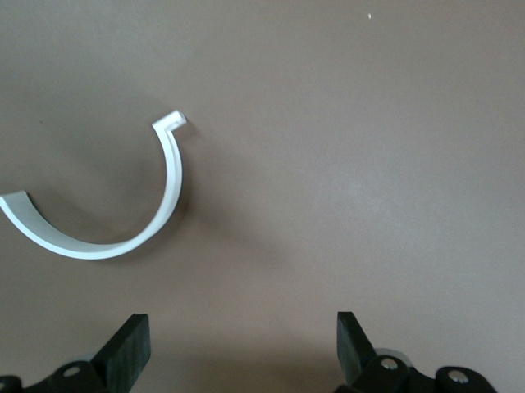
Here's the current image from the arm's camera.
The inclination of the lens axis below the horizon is 83 deg.
